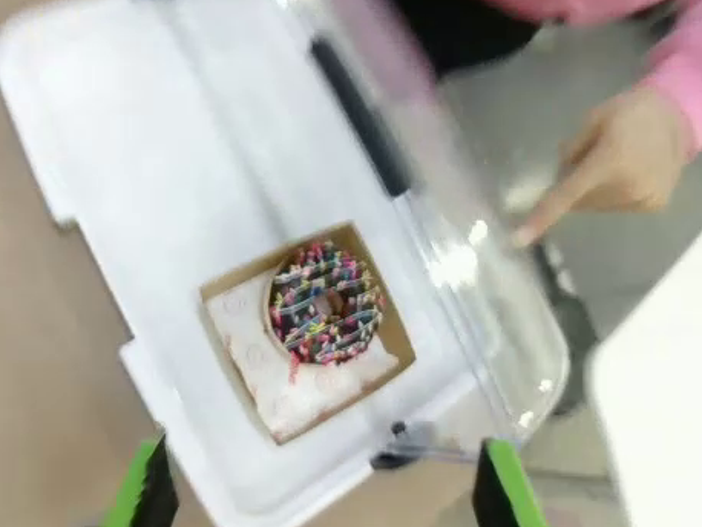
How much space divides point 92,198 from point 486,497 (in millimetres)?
360

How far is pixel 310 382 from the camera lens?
0.429 metres

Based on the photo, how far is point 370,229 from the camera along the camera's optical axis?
0.496 m

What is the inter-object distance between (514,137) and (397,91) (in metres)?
1.843

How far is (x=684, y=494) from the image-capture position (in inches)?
28.34

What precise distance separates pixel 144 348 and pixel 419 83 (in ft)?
0.827

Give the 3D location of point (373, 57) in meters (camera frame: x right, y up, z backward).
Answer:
(0.014, 0.116, -0.299)

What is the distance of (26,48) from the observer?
0.365m

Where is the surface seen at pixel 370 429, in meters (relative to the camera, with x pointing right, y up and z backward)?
(0.017, -0.138, -0.446)

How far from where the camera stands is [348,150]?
0.505 metres

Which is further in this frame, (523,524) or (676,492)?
(676,492)

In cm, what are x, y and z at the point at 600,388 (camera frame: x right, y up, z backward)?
(31.7, -15.3, -64.2)

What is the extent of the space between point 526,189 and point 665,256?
103.4 centimetres

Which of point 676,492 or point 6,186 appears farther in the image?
point 676,492

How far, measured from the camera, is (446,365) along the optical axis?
504 mm

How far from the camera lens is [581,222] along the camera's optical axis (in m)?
2.107

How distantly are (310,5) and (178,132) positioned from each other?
187 millimetres

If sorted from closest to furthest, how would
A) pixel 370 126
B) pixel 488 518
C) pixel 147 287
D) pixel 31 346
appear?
1. pixel 488 518
2. pixel 370 126
3. pixel 31 346
4. pixel 147 287

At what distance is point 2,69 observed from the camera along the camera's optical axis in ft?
1.139

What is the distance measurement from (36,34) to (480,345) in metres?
0.401

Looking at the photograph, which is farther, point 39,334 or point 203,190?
point 203,190

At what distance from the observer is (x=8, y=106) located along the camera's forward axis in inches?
13.67

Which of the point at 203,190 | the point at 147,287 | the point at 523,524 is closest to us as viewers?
the point at 523,524
